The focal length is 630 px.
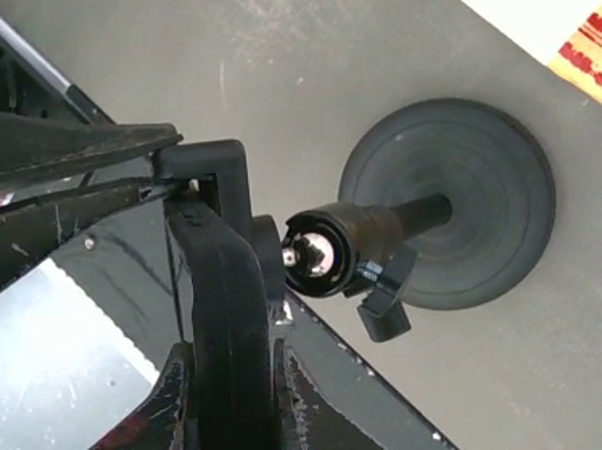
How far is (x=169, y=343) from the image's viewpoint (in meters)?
0.430

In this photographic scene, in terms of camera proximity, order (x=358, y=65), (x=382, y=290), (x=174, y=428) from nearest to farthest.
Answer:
(x=174, y=428), (x=382, y=290), (x=358, y=65)

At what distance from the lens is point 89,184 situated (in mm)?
153

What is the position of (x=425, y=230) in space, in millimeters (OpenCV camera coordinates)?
(61, 3, 315)

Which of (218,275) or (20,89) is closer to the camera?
(218,275)

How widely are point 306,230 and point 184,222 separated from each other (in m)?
0.105

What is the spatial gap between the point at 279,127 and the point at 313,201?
48 millimetres

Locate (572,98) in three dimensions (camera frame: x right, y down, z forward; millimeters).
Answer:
(131, -61, 316)

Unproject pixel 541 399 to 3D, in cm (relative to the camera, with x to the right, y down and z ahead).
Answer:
(13.2, 9.6, 34.6)

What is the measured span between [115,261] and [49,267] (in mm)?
63

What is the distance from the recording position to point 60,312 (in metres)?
0.464

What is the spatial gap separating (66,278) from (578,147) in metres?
0.346

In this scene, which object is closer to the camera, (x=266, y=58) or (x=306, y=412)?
(x=306, y=412)

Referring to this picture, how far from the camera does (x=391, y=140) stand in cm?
34.5

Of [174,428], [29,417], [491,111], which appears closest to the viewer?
[174,428]

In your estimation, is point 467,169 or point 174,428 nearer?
point 174,428

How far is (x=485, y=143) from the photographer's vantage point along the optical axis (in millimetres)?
329

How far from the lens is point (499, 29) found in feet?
1.057

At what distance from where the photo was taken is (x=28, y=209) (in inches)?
5.10

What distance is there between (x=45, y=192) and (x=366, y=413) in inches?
11.37

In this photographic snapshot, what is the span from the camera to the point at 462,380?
361mm

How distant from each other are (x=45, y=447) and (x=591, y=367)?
413mm

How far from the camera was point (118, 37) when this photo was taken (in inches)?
16.04
